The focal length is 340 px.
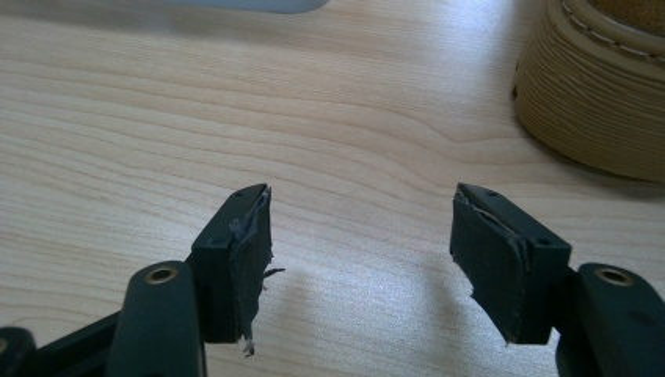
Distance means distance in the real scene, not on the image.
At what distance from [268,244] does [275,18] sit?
17.5 centimetres

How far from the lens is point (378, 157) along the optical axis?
14.9 centimetres

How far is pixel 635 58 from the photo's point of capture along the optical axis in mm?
104

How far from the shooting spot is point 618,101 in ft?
0.363

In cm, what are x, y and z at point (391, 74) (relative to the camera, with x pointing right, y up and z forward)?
(3.1, 5.9, 17.6)

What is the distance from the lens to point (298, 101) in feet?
0.564

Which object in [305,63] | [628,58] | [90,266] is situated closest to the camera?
[628,58]

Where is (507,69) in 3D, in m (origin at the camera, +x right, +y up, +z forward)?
(0.089, 0.060, 0.171)

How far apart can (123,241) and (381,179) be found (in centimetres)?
10.9

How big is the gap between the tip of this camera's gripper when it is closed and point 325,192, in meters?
0.032

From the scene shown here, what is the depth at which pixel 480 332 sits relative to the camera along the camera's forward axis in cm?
10.9

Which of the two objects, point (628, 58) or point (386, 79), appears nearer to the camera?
point (628, 58)

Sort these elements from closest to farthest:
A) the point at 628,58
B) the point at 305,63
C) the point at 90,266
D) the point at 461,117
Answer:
the point at 628,58 → the point at 90,266 → the point at 461,117 → the point at 305,63

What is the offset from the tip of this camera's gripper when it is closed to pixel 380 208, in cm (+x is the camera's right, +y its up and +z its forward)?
(1.1, -0.1, 2.3)

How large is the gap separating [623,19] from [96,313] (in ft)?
0.663

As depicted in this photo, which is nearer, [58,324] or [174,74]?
[58,324]

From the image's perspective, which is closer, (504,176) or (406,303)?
(406,303)

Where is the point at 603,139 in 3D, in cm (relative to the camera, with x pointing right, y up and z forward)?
(9.7, 1.7, 12.0)

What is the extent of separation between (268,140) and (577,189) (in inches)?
5.14

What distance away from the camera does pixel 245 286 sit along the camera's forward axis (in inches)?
2.77

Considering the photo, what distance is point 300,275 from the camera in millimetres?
124

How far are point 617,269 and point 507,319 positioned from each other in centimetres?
2.3

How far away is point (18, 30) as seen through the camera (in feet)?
0.766

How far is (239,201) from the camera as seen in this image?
8.3 centimetres

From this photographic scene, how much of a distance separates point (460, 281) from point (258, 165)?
0.095 metres

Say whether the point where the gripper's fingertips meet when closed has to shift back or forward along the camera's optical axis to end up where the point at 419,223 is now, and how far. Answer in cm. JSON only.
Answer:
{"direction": "forward", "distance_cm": 1.8}

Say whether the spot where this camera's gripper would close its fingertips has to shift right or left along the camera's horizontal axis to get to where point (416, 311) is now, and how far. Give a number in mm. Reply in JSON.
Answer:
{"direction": "right", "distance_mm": 20}
